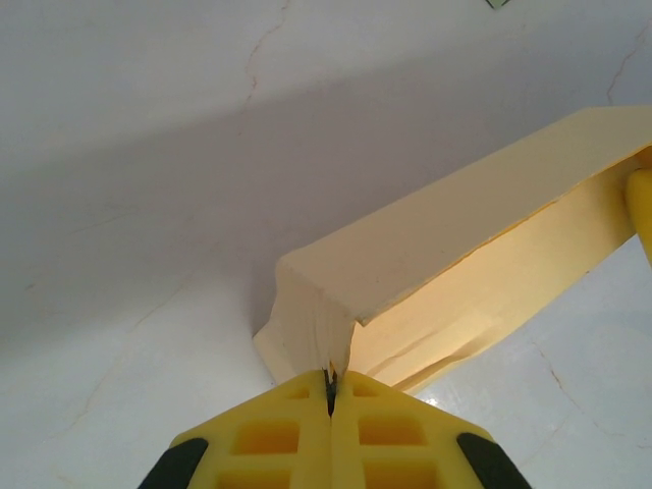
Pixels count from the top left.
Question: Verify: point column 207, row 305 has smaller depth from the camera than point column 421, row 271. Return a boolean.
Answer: false

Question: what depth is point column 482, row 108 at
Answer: approx. 27.0 cm

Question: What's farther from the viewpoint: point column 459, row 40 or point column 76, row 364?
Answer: point column 459, row 40

